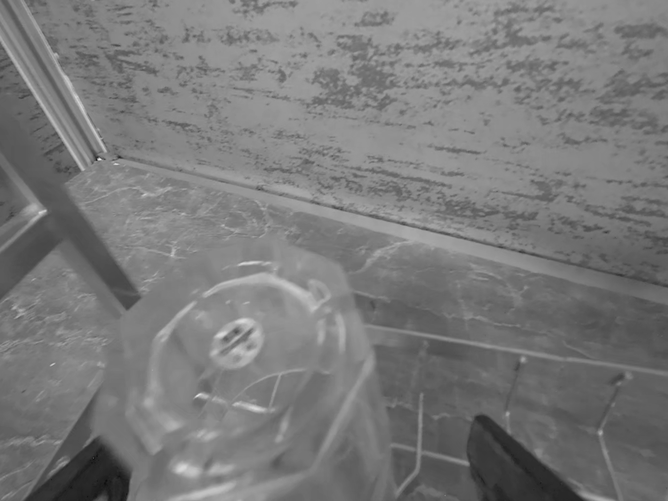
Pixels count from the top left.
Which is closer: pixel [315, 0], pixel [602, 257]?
Pixel [315, 0].
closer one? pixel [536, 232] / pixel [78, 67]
Pixel [536, 232].
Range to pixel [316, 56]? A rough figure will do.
263 mm.
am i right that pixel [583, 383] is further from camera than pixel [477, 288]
No.
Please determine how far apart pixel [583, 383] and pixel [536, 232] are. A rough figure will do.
114 mm.
